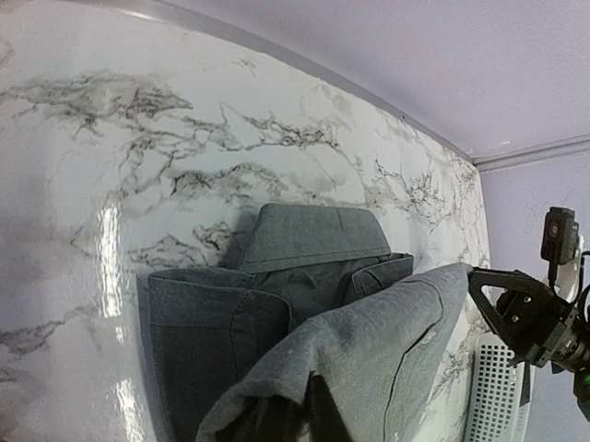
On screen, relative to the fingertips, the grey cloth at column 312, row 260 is higher.
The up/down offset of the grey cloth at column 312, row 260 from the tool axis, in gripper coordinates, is 2.5 cm down.
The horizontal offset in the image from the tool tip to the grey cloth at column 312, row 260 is 0.6 cm right.
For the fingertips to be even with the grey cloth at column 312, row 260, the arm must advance 12.6 cm.
